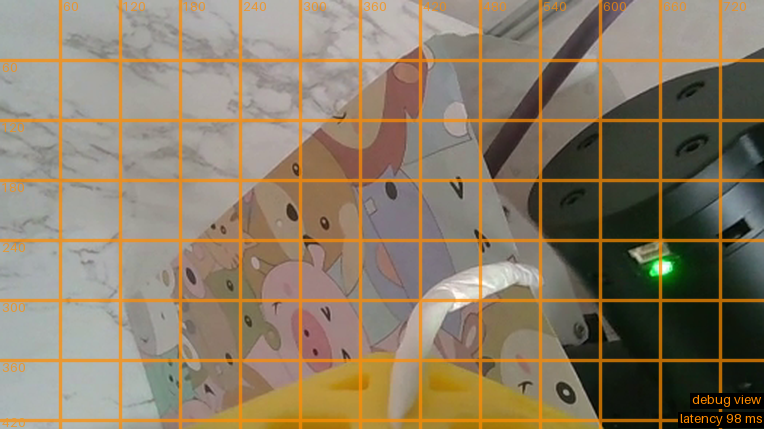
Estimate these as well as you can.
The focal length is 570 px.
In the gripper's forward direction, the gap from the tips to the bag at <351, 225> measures 9 cm.
